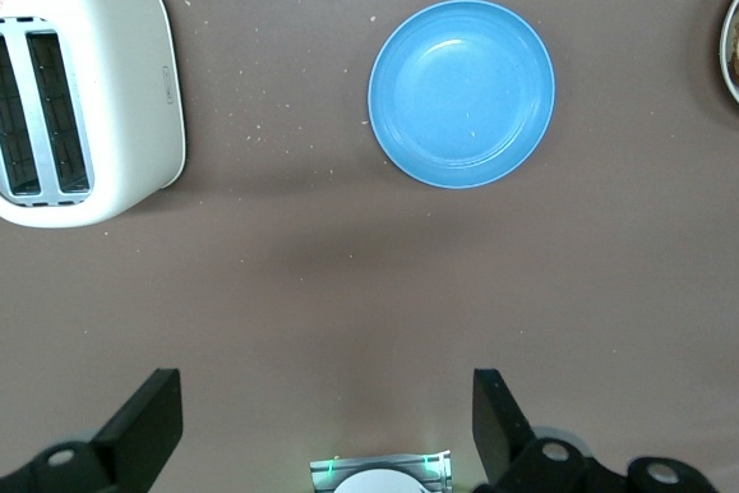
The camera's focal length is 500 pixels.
the white toaster at 65,91 lateral side:
Left
the blue plate at 462,78 left or right of hand:
Right
end effector to the blue plate at 462,78 axial:
15.2 inches
EE-frame vertical error the blue plate at 462,78:
Up: 6.0 inches
end effector to the white toaster at 65,91 axial:
10.6 inches
